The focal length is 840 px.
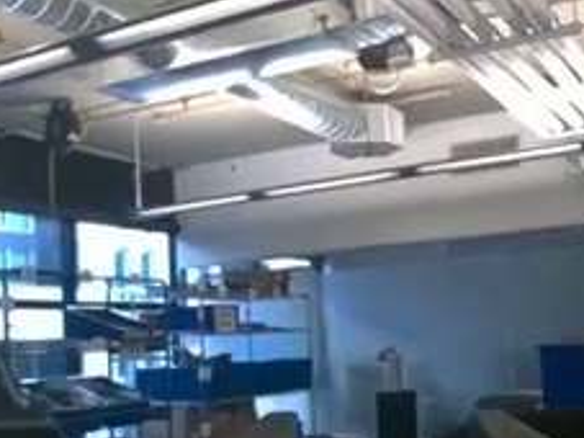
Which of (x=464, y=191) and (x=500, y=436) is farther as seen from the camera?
(x=464, y=191)

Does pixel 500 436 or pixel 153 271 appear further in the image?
pixel 153 271

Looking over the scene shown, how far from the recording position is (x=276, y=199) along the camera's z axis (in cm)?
579.3

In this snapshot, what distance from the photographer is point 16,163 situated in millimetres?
5487

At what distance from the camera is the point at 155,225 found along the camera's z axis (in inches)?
230.73

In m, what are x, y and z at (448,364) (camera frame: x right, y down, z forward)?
(0.980, 0.910, 5.120)

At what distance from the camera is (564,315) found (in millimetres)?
4972

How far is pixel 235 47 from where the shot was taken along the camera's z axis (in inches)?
160.50

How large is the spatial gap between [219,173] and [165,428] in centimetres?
181.0

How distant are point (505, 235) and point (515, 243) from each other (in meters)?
0.081

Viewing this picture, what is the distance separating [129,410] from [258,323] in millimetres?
1009

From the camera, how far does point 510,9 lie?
3.705 m

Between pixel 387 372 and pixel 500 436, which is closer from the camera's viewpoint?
pixel 500 436

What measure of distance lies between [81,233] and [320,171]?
162.5cm

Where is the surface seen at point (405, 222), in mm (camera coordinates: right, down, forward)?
(742, 34, 5468)

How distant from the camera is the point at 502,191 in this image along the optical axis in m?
5.285

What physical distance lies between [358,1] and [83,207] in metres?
2.674

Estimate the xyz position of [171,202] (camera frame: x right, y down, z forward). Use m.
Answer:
(-0.852, -0.106, 5.988)

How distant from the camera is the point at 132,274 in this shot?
218.17 inches

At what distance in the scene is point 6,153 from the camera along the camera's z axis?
5470 millimetres

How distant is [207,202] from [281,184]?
0.567 meters
